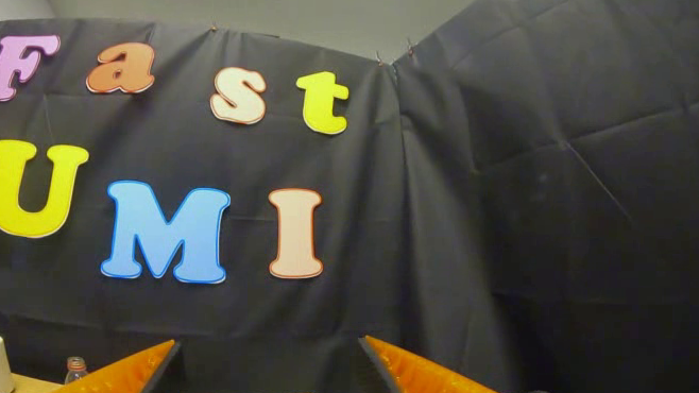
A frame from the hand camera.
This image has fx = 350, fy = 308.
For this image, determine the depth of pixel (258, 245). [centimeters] ~97.5 cm
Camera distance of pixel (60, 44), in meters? ~0.761 m
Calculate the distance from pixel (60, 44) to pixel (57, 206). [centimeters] ~70.3 cm
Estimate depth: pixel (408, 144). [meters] ~1.195 m
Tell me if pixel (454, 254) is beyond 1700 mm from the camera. No
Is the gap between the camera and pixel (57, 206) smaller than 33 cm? No
